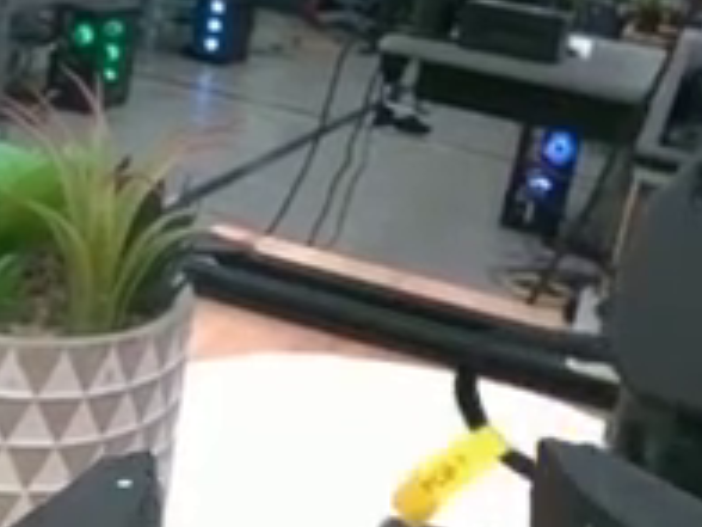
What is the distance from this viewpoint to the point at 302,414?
0.656 m

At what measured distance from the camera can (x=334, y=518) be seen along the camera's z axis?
0.553 meters

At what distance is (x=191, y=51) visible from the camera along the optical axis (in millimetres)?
5374

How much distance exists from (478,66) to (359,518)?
83.4 centimetres

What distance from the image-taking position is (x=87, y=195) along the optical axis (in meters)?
0.403

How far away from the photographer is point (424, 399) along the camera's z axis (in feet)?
2.322

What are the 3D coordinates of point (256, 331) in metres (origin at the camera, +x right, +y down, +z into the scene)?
(-0.064, 0.045, 0.765)

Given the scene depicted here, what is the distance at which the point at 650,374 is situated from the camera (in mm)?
288

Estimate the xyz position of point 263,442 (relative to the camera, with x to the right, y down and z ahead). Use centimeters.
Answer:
(-4.8, 9.5, 61.2)

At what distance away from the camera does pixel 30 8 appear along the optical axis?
4.760 metres

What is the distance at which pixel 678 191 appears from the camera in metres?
0.290

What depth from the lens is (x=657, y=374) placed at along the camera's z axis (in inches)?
11.33

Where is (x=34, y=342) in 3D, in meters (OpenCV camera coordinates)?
(-0.104, 0.026, 0.370)
